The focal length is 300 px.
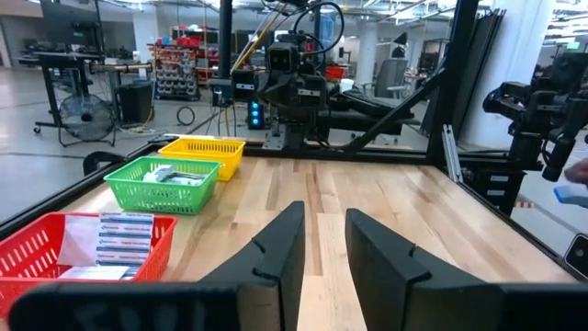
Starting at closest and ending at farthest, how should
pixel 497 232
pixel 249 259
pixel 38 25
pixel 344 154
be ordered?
pixel 249 259 → pixel 497 232 → pixel 344 154 → pixel 38 25

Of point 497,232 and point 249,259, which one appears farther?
point 497,232

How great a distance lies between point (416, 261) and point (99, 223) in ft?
1.006

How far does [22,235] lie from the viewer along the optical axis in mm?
255

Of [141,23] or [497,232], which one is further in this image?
[141,23]

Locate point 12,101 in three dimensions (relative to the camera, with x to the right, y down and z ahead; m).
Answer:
(-2.844, -0.661, 2.950)

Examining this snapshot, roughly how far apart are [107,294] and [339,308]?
23.3 cm

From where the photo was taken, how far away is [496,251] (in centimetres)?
30.3

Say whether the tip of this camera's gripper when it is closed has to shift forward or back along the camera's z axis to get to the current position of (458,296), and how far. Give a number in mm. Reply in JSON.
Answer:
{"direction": "back", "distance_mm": 66}

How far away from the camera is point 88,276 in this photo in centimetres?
26.5

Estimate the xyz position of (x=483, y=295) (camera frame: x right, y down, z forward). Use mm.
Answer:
(25, 17, 39)

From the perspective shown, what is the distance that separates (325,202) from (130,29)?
3230 millimetres

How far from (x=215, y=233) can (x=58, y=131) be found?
104.98 inches

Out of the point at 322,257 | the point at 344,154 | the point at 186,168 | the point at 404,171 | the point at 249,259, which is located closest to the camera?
the point at 249,259

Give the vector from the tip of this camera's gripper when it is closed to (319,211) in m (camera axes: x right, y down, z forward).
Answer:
(0.017, 0.034, 0.248)

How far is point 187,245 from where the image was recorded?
299 mm

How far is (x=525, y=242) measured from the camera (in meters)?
0.319

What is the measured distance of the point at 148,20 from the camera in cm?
279.1

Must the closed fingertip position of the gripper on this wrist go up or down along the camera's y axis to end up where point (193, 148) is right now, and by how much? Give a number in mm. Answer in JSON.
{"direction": "up", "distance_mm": 52}

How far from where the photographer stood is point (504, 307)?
0.035 metres

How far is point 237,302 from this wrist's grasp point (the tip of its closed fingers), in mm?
76

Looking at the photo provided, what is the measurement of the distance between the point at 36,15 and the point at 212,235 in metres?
3.587

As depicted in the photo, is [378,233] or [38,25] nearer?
[378,233]

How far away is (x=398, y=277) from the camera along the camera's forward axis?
6.4 centimetres

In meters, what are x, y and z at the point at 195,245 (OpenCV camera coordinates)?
(-0.102, 0.078, 0.300)

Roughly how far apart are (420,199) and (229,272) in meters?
0.373

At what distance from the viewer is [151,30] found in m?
2.826
